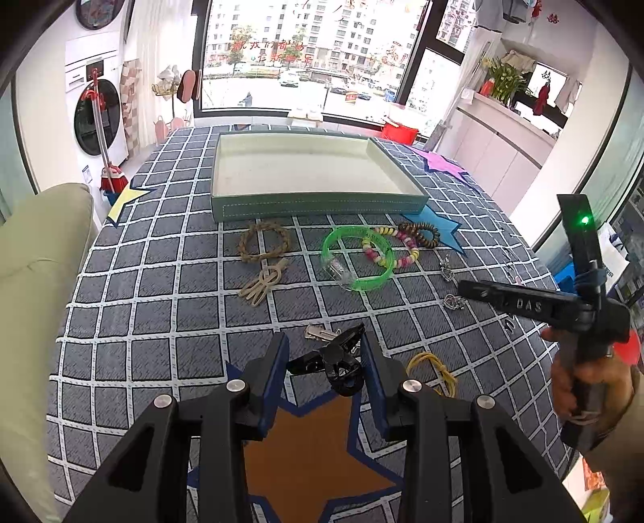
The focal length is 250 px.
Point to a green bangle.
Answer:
[356, 257]

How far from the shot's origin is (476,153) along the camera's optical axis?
155.9 cm

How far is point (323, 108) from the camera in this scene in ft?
5.876

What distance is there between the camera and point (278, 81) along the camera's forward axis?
1542 mm

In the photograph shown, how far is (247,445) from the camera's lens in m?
0.133

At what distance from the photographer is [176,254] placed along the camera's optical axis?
218 millimetres

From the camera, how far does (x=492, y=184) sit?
1.453m

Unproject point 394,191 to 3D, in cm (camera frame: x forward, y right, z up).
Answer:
(37.5, 11.3, 13.5)

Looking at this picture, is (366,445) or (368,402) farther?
(368,402)

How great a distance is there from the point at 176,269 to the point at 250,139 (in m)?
0.276

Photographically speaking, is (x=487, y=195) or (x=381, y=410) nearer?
(x=381, y=410)

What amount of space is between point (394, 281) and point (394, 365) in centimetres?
17.4

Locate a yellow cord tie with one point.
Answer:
[433,368]

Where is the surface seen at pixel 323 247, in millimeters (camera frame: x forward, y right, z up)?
(243, -1, 27)

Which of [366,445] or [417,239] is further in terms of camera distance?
[417,239]

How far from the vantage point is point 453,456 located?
0.475ft

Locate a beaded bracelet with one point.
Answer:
(388,248)

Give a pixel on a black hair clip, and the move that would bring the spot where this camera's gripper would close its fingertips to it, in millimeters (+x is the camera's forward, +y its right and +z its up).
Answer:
(333, 360), offset (-23, 4, -4)

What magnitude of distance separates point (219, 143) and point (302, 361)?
0.363m

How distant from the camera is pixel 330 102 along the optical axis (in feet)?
5.764

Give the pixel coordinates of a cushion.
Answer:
(36, 257)

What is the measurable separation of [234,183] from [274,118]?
1872 millimetres

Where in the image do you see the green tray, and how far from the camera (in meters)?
(317, 200), 0.274 meters
